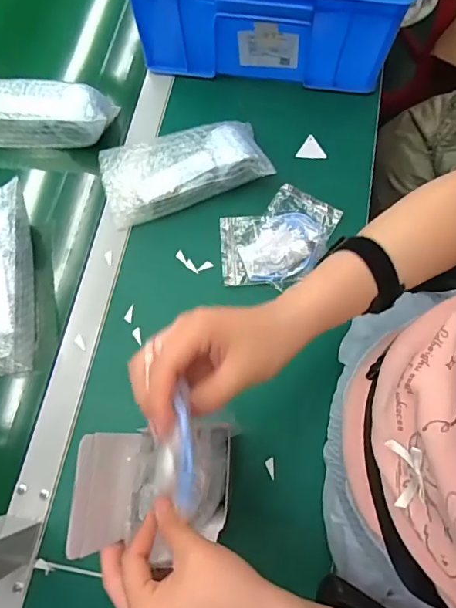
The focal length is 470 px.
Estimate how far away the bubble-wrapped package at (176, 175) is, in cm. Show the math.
Endpoints: (104, 193), (264, 152)
Physical size: about 20.9 cm
Size in the image = sqrt((264 - 104)^2 + (193 - 152)^2) = 165 px
Depth = focal length * physical size / size in the image = 470 * 20.9 / 165 = 59.5 cm
